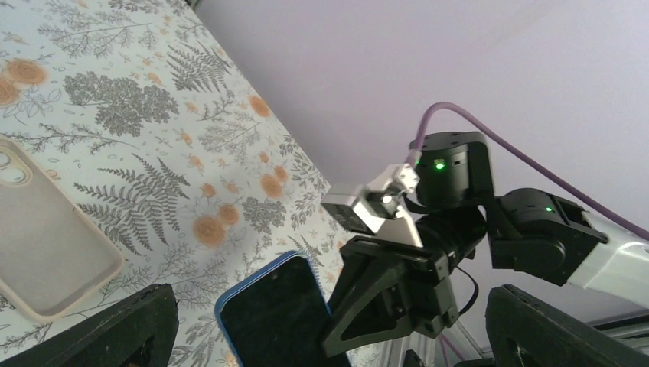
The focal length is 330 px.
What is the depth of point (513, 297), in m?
0.08
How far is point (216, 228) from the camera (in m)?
0.40
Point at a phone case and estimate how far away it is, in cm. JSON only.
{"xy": [61, 259], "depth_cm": 27.0}
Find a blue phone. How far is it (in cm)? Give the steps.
Location: (273, 313)
Edge pixels: (230, 347), (326, 305)
Size in pixels = √((326 - 230)² + (347 - 305)²) = 105 px
Real size ≈ 7.1 cm
Distance from the camera = focal length × real size / size in pixels = 330 × 7.1 / 105 = 22.3 cm
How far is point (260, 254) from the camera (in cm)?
43.3
